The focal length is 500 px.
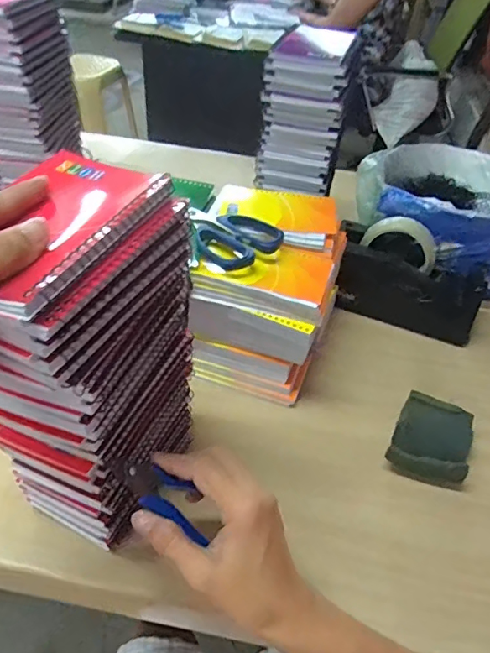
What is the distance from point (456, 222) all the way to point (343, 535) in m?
0.41

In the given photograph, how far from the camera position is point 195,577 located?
0.30 metres

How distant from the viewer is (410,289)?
61.9cm

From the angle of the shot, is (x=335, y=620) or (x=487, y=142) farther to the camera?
(x=487, y=142)

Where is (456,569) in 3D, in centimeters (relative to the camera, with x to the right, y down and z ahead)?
(18.5, 21.3, 43.5)

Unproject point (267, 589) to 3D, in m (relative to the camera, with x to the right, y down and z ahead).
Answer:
(0.014, 0.163, 0.307)

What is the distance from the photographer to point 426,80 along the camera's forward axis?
2509mm

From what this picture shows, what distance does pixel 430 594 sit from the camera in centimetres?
41.7

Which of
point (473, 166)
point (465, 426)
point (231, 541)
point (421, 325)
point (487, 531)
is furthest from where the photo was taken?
point (473, 166)

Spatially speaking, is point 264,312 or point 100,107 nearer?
point 264,312

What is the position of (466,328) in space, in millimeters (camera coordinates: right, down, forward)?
(286, 3, 640)

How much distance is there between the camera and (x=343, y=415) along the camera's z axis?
556mm

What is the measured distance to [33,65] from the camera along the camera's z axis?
62.9 cm

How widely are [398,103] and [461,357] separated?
2.06 metres

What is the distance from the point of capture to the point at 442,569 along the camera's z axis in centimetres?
43.4

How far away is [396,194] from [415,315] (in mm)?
159

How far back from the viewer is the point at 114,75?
2.37 metres

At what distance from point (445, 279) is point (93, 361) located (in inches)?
19.87

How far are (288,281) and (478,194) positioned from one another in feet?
1.59

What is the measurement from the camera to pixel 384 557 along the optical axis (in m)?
0.43

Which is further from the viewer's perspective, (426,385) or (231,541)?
(426,385)

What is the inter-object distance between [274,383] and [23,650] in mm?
1137

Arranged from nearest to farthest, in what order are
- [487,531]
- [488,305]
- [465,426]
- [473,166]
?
[487,531] → [465,426] → [488,305] → [473,166]
